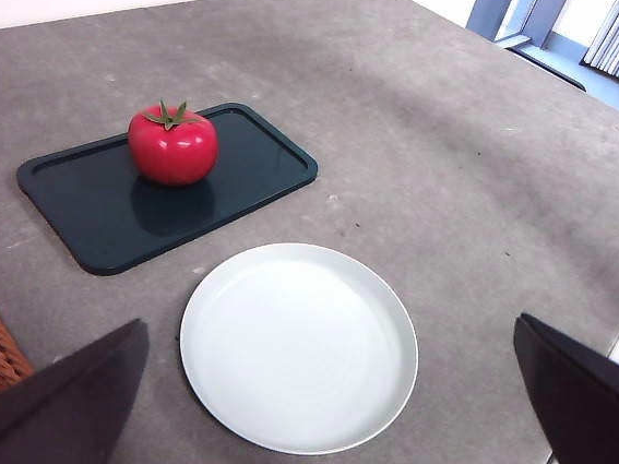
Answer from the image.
Jaw opening for the tomato?
(A) 13.1cm (B) 8.2cm
B
Next, the distance between the tray near (238, 183) and the plate near (298, 347).
(A) 4.8cm (B) 9.9cm (C) 20.4cm
C
Range to the plate?
(A) 25.3cm (B) 98.5cm (C) 62.6cm (D) 39.8cm
D
